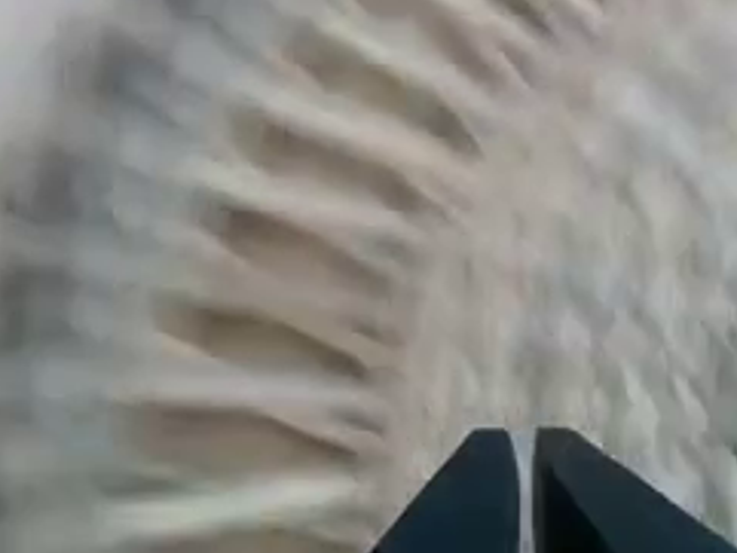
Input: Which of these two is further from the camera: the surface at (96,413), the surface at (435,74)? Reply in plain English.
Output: In this photo, of the surface at (96,413) and the surface at (435,74), the more distant one is the surface at (435,74).
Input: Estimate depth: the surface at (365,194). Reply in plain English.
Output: The range from the camera to the surface at (365,194) is 166 millimetres.
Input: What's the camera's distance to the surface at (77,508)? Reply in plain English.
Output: Looking through the camera, the surface at (77,508) is about 146 millimetres away.
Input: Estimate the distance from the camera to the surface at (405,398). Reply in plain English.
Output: In this image, the depth of the surface at (405,398) is roughly 152 millimetres.
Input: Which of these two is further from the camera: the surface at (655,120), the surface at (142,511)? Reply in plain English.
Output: Ranking the surface at (655,120) and the surface at (142,511) by depth, the farther comes out as the surface at (655,120).
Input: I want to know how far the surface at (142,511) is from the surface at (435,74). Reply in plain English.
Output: The straight-line distance between the surface at (142,511) and the surface at (435,74) is 87 millimetres.
